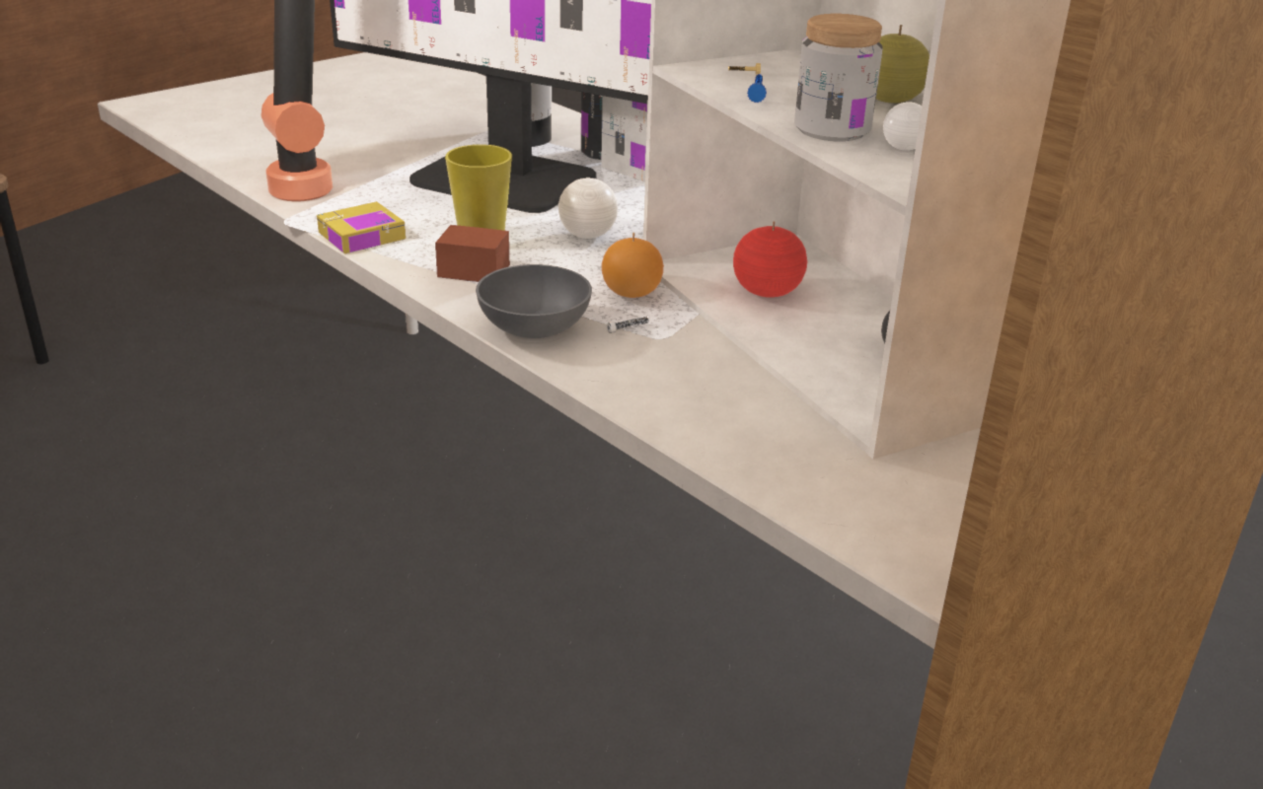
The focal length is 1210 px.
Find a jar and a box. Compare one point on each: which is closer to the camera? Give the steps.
Jar: at (839, 77), depth ~ 108.4 cm
Box: at (361, 227), depth ~ 146.2 cm
Comparison: 108.4 < 146.2
Closer: jar
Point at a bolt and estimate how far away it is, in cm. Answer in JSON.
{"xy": [757, 90], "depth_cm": 120.7}
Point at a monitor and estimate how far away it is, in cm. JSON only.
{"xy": [511, 61], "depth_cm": 157.9}
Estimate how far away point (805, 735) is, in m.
1.937
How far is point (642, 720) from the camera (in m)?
1.955
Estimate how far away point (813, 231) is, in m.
1.491
